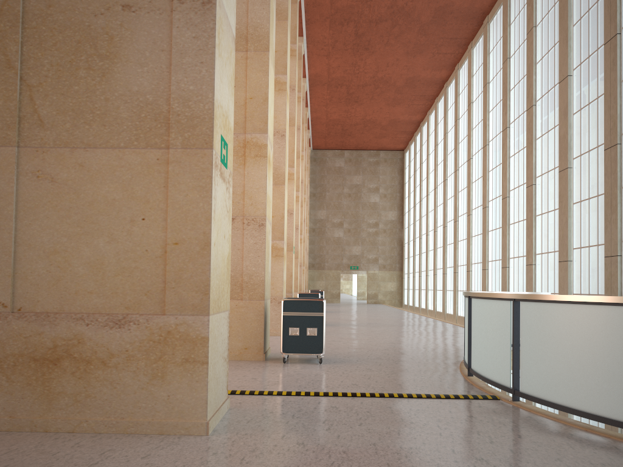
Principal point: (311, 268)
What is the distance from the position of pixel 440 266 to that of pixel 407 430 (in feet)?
118

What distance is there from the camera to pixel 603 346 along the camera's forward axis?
698 centimetres

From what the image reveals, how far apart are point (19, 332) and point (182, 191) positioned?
267 centimetres

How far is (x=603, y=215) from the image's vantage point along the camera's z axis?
17902mm

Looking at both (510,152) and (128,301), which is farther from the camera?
(510,152)

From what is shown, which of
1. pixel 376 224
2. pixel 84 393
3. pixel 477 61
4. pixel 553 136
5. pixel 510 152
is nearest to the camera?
pixel 84 393

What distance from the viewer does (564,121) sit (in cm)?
2057

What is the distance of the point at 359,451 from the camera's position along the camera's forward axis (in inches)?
237

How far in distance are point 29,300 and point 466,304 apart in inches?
339

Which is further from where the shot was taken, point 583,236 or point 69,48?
point 583,236

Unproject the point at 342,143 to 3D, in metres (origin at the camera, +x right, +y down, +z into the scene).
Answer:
(3.31, -13.54, 58.01)

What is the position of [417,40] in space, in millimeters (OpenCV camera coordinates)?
(6642, -14294, 33683)

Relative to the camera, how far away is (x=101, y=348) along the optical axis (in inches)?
261

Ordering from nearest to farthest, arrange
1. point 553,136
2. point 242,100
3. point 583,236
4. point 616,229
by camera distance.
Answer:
point 242,100, point 616,229, point 583,236, point 553,136

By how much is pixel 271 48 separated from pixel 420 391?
9.38 meters

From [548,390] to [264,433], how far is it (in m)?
4.25

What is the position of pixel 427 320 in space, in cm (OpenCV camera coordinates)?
(670, 297, 3110)

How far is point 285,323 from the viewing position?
12739 mm

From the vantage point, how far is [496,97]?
29.0 meters

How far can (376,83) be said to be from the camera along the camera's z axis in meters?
40.8

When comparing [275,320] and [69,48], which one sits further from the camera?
[275,320]

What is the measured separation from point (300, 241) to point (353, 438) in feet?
110

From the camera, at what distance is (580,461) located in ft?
19.0
